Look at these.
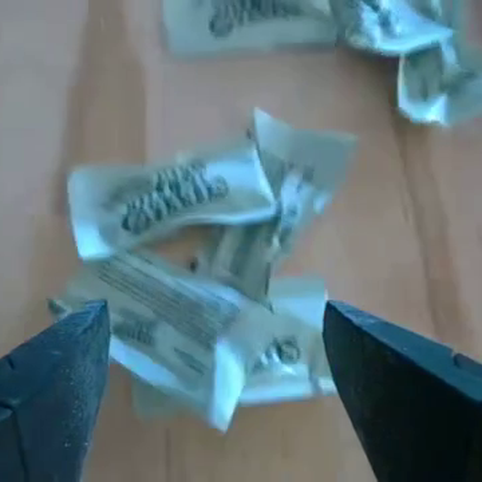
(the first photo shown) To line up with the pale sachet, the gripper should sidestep left.
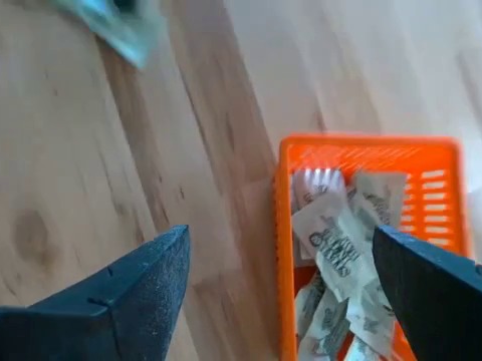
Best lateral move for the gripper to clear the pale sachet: left.
